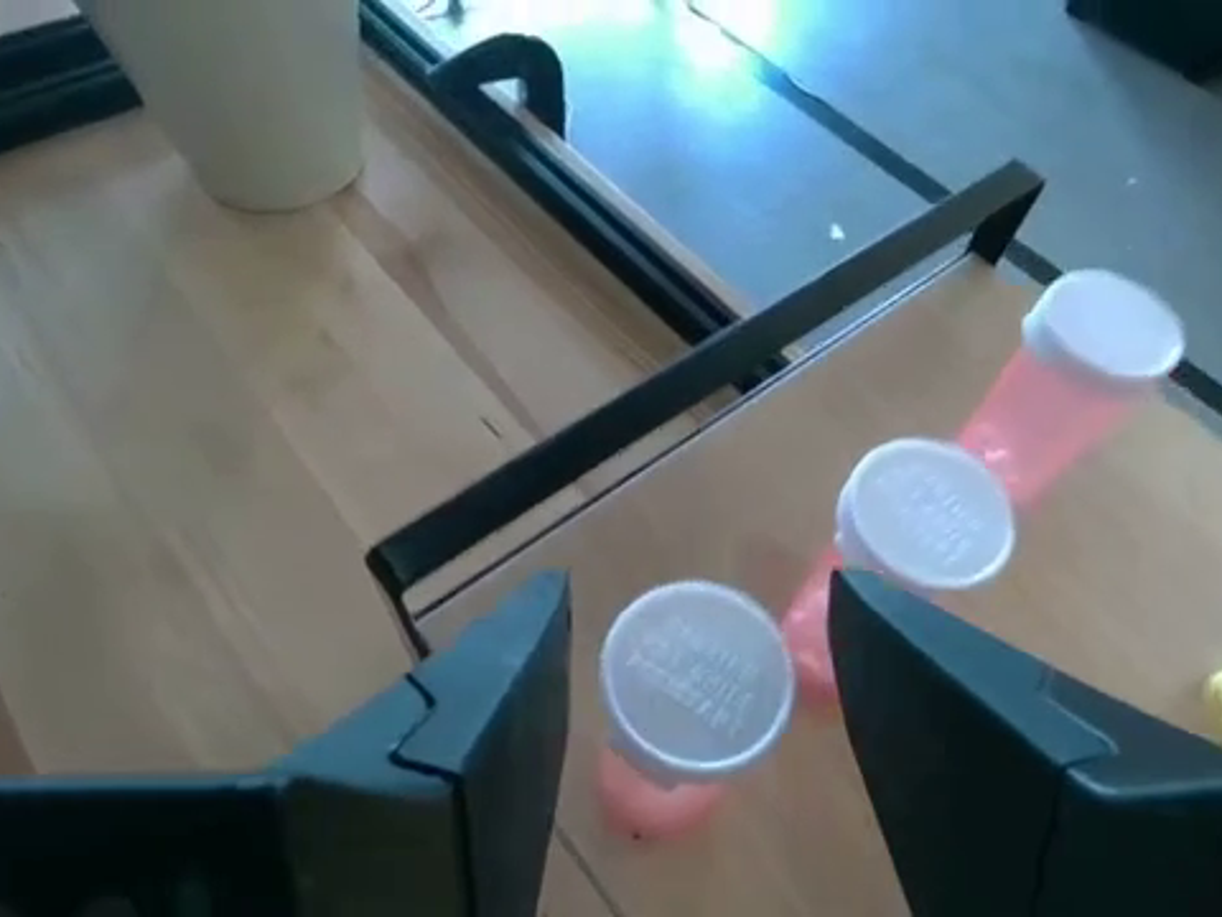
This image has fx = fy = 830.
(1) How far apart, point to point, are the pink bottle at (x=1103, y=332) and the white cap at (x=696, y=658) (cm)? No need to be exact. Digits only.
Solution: 10
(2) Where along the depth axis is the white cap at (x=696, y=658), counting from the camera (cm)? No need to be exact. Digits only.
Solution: 11
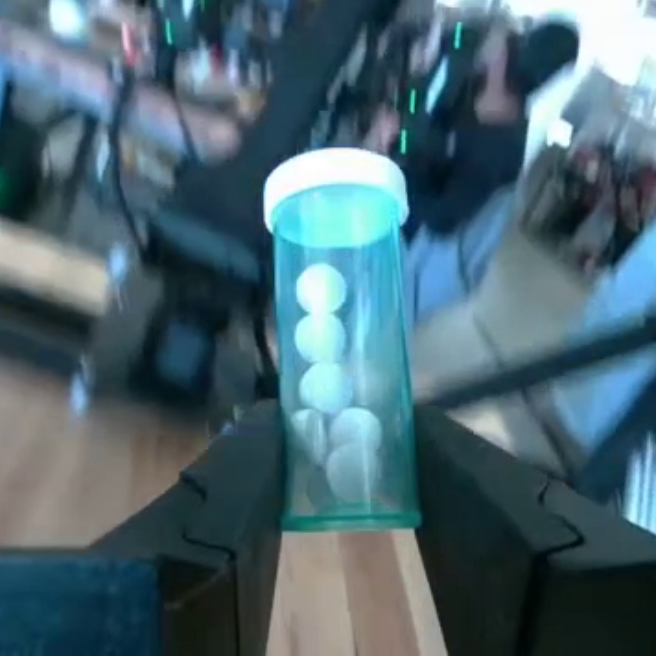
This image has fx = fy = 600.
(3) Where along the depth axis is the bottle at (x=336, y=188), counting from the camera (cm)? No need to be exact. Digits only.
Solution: 10
